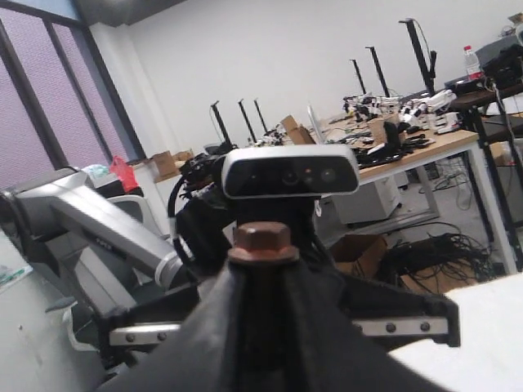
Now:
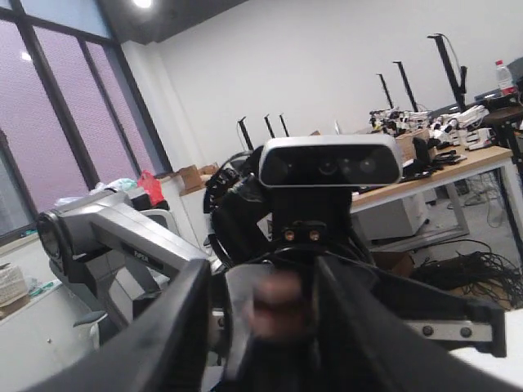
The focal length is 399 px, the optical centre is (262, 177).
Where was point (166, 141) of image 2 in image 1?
[138, 127]
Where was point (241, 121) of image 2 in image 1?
[214, 105]
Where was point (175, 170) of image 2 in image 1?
[148, 156]
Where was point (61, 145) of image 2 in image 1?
[28, 131]
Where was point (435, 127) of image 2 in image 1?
[406, 112]
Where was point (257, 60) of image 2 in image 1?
[232, 45]
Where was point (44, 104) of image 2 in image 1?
[8, 87]
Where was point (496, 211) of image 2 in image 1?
[465, 195]
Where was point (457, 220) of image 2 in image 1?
[428, 203]
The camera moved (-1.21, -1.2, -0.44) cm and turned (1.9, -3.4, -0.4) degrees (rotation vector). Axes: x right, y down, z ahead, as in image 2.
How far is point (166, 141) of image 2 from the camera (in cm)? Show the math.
Match in image 1: (138, 127)
Lens distortion: small
With the camera's turn undone = (138, 127) rotated by (-1.9, 3.4, 0.4) degrees = (164, 140)
Shift in x = 164 - 166 = -2 px, too small to triangulate
Estimated depth ≈ 516.7 cm
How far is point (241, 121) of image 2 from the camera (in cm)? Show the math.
Match in image 1: (214, 105)
Lens distortion: small
With the camera's turn undone = (214, 105) rotated by (-1.9, 3.4, 0.4) degrees = (239, 119)
Shift in x = 239 - 241 = -2 px, too small to triangulate
Estimated depth ≈ 296.6 cm
